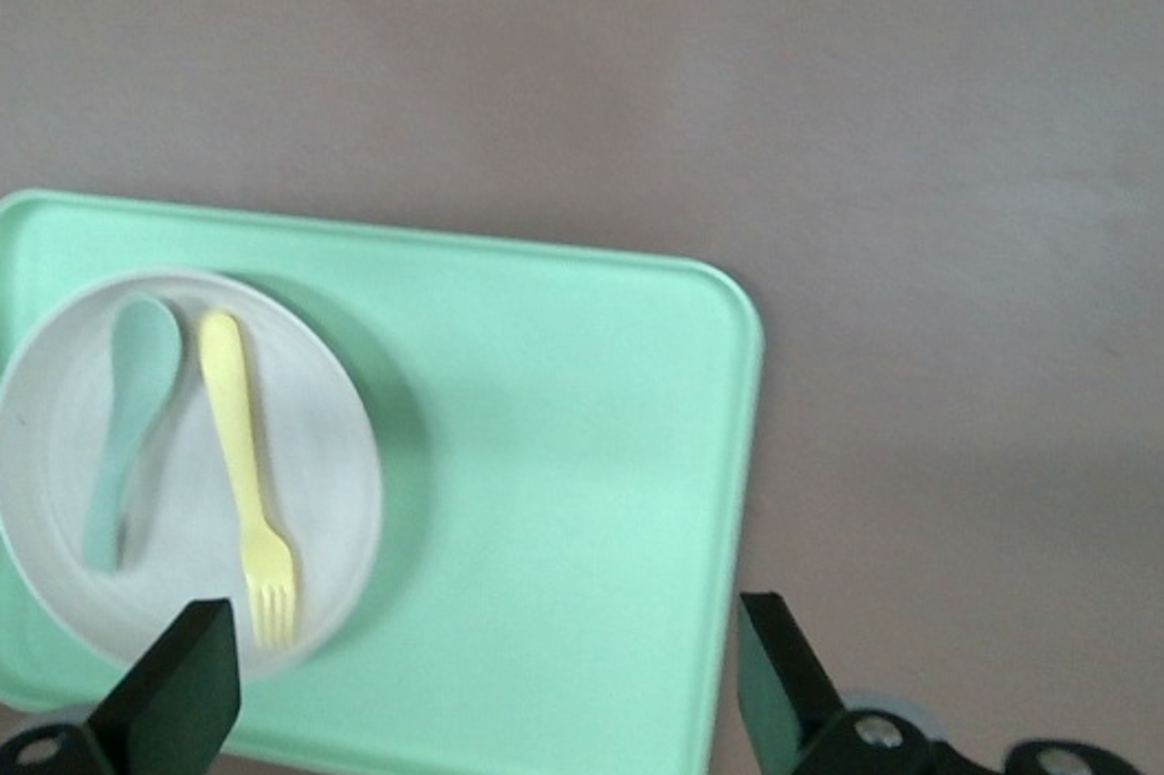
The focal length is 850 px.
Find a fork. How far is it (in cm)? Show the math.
Pixel: (267, 560)
Endpoints: (216, 308), (283, 645)
Apparent span = √((283 − 216)² + (645 − 308)²) = 344 px
Actual span ≈ 16.3 cm
Distance = focal length × actual span ÷ apparent span = 850 × 16.3 ÷ 344 = 40.3 cm
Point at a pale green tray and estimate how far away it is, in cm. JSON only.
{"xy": [522, 661], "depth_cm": 39.9}
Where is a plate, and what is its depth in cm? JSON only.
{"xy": [322, 474], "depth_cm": 40.3}
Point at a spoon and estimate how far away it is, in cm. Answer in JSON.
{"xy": [146, 346], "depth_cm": 39.1}
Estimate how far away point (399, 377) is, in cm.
39.6
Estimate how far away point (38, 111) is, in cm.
41.5
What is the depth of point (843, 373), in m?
0.369
